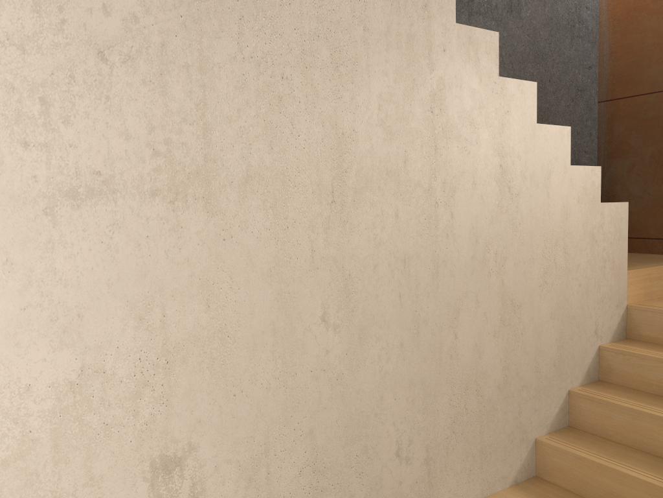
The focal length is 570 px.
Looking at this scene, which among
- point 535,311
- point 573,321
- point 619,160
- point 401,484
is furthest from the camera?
point 619,160

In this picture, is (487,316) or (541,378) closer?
(487,316)

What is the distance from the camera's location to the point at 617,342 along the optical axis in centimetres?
296

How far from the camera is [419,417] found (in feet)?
7.40

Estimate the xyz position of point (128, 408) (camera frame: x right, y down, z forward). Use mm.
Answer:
(-578, 452, 1634)

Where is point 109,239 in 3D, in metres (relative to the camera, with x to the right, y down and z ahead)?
(-0.61, -0.03, 1.58)

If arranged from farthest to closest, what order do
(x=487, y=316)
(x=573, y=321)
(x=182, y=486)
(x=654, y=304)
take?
1. (x=654, y=304)
2. (x=573, y=321)
3. (x=487, y=316)
4. (x=182, y=486)

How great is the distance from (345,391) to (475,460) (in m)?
0.79

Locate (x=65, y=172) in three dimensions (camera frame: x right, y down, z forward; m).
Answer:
(-0.70, -0.20, 1.51)

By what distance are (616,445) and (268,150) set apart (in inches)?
80.0

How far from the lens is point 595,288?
9.42 feet

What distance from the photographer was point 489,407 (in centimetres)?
248

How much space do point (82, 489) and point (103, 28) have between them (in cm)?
126

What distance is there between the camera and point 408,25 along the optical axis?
2.13 metres

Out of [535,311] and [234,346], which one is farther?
[535,311]

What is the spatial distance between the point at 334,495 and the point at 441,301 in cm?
83

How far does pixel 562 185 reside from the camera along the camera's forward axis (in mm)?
2683

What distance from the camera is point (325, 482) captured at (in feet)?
6.64

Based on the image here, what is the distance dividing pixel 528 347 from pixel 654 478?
0.68 m

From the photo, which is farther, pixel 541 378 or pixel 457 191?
pixel 541 378

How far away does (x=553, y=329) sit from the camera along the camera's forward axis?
2.70 metres

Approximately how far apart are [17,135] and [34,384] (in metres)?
0.64

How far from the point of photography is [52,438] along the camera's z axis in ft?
5.01
